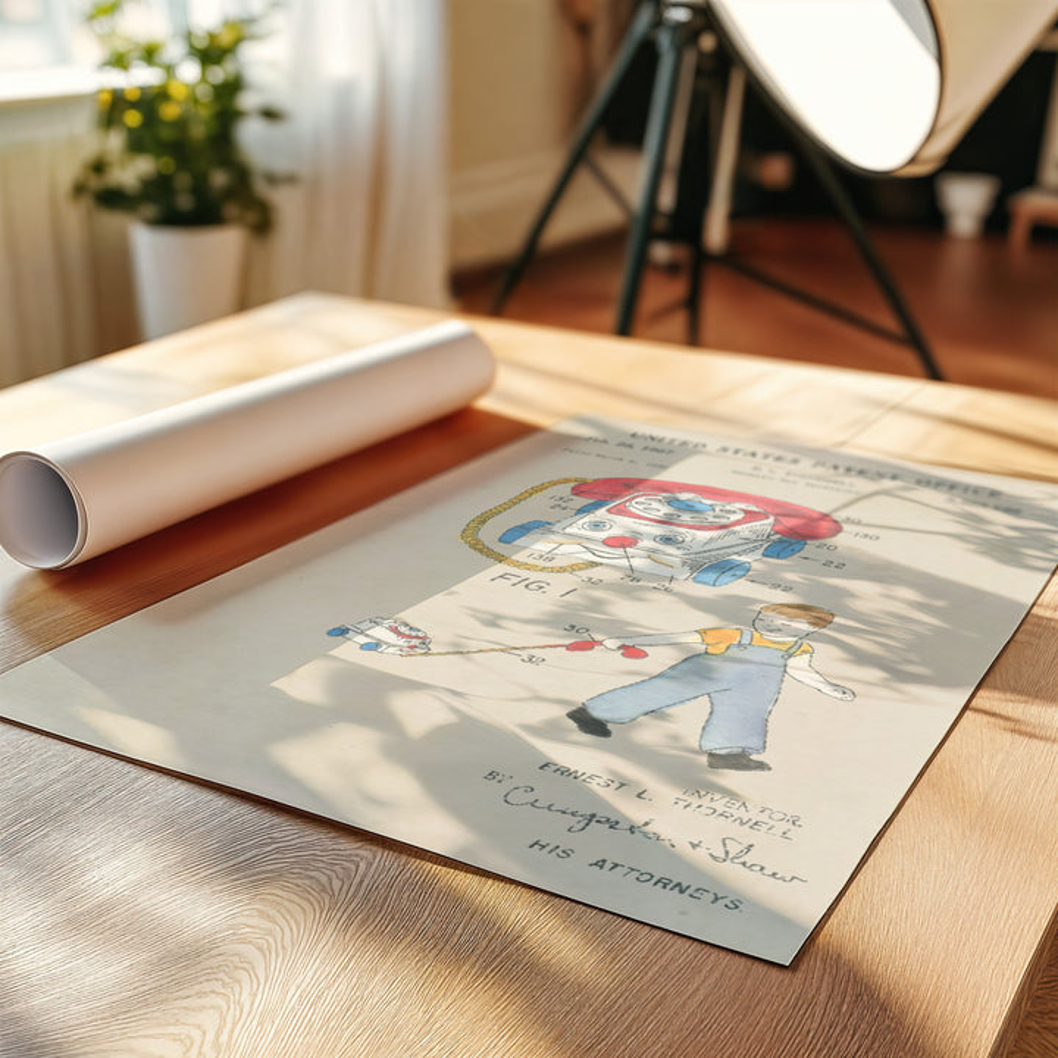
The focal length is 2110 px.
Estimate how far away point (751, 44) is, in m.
2.34
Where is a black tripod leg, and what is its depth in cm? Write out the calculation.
Position in the image: (653, 165)
Opposite edges: (623, 332), (676, 24)
Apparent size = √((676 - 623)² + (332 - 24)²) = 313 px
True size ≈ 55.0 cm
Depth = focal length × true size / apparent size = 2110 × 55.0 / 313 = 370.8 cm
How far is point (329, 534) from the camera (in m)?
2.30
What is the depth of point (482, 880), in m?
1.68
